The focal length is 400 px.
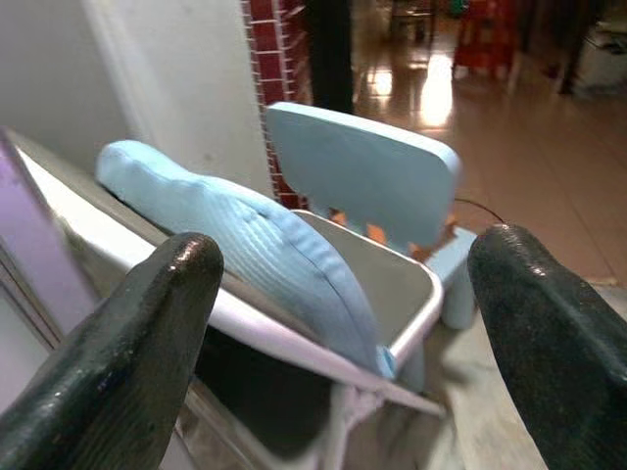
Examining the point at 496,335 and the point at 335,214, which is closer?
the point at 496,335

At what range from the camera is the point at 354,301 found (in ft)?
1.153

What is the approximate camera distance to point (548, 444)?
0.071 metres

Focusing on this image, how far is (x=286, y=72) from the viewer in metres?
0.769

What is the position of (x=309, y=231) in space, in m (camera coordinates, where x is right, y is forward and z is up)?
(-0.004, 0.337, -0.001)

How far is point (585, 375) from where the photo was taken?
0.061 meters

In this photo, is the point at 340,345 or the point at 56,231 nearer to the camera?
the point at 56,231

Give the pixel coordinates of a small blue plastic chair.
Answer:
[367, 176]

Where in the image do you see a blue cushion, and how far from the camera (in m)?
(255, 255), 0.319 m

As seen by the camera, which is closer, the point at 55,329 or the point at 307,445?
the point at 55,329

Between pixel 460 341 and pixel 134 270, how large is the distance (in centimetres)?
102.9

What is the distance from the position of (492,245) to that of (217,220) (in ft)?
0.929

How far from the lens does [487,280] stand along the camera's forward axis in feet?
0.299

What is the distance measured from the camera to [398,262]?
2.185 ft

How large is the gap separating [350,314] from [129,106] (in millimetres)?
788

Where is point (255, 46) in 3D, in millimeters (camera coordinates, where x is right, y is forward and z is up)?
(-113, 754, 352)

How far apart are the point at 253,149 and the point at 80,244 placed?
694 mm

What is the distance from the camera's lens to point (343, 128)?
2.032 feet

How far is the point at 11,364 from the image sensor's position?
25.5cm
